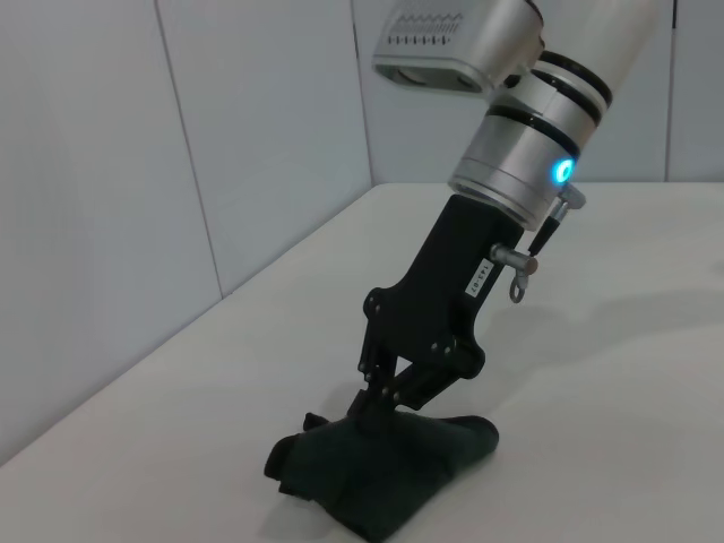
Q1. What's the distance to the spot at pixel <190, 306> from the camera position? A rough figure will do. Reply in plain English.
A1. Maybe 65 cm.

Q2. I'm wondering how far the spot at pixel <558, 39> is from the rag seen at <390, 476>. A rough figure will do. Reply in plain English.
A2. About 25 cm.

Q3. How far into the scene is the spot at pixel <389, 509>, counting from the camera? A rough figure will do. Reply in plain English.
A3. Its depth is about 38 cm.

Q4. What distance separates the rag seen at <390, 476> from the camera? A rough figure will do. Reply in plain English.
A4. Around 39 cm.

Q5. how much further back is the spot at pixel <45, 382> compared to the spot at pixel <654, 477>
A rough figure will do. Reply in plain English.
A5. It's 11 cm deeper.

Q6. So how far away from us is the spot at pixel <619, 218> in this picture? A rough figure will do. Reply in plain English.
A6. 78 cm.

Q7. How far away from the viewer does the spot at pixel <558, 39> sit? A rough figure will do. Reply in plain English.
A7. Roughly 36 cm.

